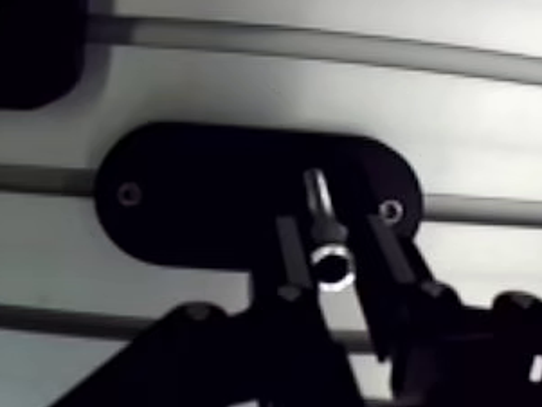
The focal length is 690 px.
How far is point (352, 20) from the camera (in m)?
0.213
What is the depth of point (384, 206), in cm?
21.5
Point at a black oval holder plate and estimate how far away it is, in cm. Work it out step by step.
Pixel: (198, 182)
Endpoints: (94, 189), (421, 210)
Span in pixels = √((421 - 94)² + (210 - 189)²) = 328 px
Actual span ≈ 10.4 cm
Distance from the camera = focal length × actual span / span in pixels = 690 × 10.4 / 328 = 21.9 cm
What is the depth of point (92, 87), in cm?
21.8
